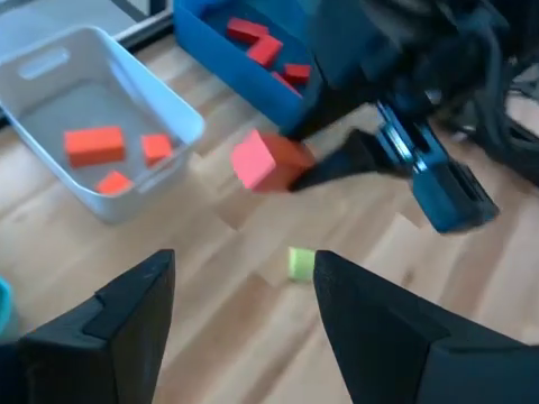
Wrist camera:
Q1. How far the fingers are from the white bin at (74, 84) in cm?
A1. 41.9 cm

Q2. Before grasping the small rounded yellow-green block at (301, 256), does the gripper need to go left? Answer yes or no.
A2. no

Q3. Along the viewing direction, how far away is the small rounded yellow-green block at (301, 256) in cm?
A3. 39.3 cm

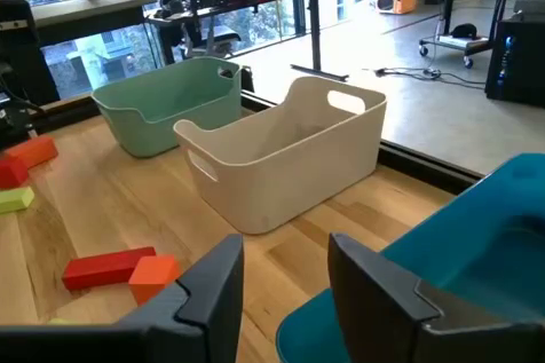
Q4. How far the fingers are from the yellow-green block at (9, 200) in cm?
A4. 44.6 cm

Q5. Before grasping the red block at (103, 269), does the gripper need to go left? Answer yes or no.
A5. yes

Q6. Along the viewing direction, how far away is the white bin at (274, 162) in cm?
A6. 30.7 cm

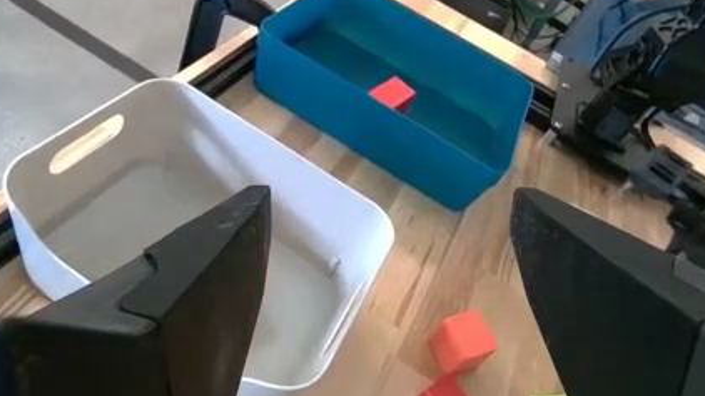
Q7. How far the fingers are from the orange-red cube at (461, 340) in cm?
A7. 28.9 cm

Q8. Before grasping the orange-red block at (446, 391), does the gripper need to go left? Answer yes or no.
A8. no

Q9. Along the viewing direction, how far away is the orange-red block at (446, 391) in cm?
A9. 35.2 cm

